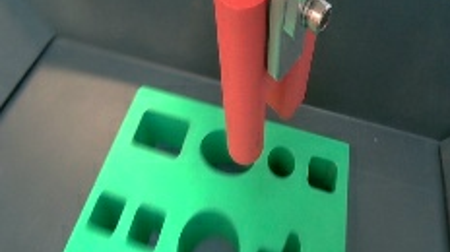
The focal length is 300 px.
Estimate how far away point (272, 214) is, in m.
0.27
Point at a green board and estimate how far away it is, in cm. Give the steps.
Location: (175, 243)
Endpoints: (81, 217), (344, 227)
Span in pixels = √((344 - 81)² + (227 - 217)²) = 263 px
True span ≈ 23.1 cm
Distance from the camera = focal length × true span / span in pixels = 300 × 23.1 / 263 = 26.3 cm
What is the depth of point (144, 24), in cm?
39.3
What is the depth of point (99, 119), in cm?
37.8
